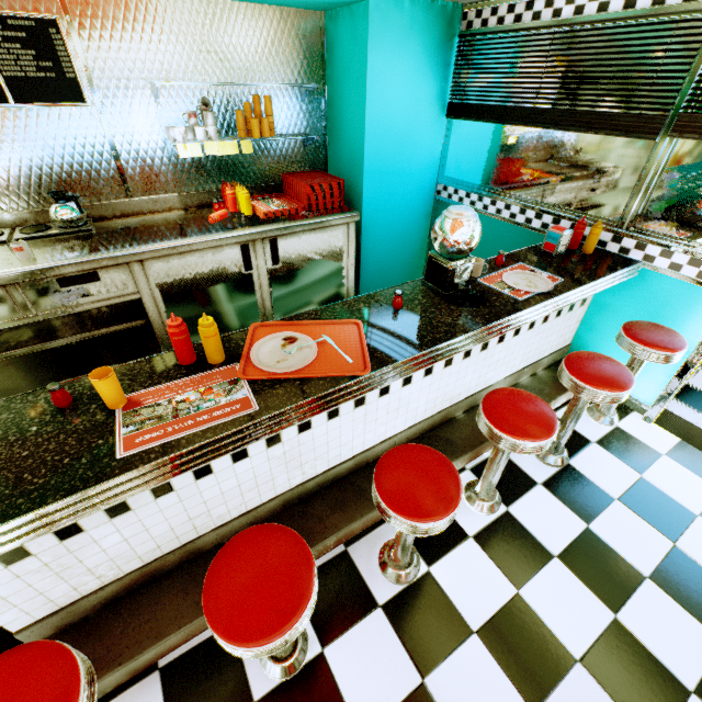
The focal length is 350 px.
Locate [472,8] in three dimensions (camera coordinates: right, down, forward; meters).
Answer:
(1.04, -2.95, 3.03)

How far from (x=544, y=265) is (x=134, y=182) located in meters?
3.43

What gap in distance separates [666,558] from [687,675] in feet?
1.84

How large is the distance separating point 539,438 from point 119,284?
2.98 meters

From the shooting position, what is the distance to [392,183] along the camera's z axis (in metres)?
3.64

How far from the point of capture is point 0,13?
225 centimetres

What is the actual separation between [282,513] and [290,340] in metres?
1.06

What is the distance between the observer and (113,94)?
2.73 meters

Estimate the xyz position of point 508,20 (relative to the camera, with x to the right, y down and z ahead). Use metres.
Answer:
(1.27, -2.67, 2.83)

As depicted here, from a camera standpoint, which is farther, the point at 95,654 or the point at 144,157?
the point at 144,157

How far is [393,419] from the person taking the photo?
7.25 feet

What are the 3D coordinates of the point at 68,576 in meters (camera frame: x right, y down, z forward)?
(-1.18, 0.94, 1.46)

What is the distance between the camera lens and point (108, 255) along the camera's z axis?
8.23 feet

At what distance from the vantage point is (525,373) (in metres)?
2.95

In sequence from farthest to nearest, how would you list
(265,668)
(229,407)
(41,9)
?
(41,9), (265,668), (229,407)

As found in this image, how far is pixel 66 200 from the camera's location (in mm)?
2670

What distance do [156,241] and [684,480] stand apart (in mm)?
4182

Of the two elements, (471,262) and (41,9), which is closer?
(471,262)

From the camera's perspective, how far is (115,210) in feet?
10.1

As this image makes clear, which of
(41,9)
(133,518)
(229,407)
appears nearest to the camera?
(229,407)

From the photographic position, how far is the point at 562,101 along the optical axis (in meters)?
2.72

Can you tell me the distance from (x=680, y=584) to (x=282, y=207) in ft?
12.5

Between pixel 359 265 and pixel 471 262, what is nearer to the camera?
pixel 471 262
